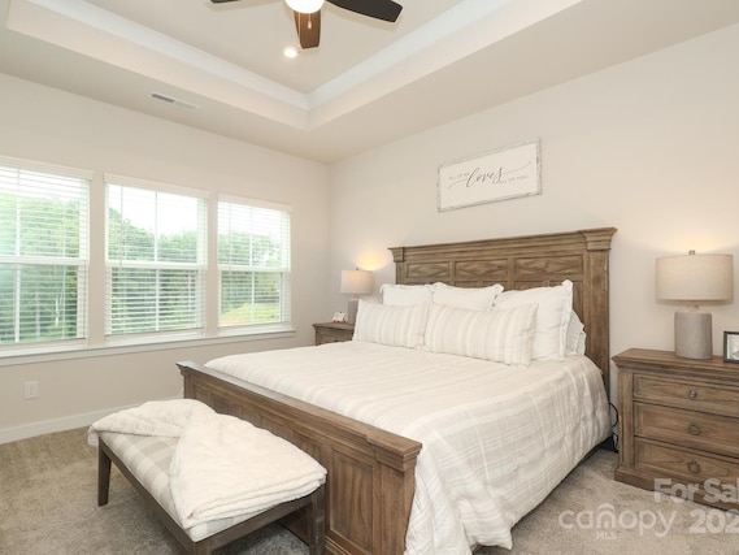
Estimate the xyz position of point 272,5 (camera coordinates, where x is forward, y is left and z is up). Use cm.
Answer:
(272, 64, 178)

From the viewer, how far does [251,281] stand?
453 cm

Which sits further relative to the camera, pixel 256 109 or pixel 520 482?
pixel 256 109

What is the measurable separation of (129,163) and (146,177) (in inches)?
6.7

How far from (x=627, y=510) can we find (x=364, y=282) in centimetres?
290

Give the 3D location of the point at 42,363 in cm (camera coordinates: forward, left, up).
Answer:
(324, 254, -67)

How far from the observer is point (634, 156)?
9.20 ft

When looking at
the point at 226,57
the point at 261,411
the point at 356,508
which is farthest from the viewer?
the point at 226,57

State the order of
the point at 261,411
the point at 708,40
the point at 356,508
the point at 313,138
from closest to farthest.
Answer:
the point at 356,508
the point at 261,411
the point at 708,40
the point at 313,138

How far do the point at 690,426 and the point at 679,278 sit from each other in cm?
80

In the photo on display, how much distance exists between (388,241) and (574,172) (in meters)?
1.96

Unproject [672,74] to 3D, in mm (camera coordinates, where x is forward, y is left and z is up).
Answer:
(2654, -1950, 1304)

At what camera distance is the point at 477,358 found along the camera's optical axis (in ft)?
8.70

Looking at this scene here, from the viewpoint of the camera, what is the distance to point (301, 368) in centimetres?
243

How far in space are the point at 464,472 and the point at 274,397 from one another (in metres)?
0.95

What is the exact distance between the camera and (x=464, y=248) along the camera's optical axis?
3.70 meters

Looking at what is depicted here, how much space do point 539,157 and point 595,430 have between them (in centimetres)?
202

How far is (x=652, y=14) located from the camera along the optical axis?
2338 millimetres

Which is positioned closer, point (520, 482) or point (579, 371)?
point (520, 482)

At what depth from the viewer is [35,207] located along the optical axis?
3.24 m

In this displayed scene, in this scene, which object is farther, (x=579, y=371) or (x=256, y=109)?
(x=256, y=109)

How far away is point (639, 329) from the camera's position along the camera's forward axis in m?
2.79

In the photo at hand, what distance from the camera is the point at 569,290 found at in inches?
111
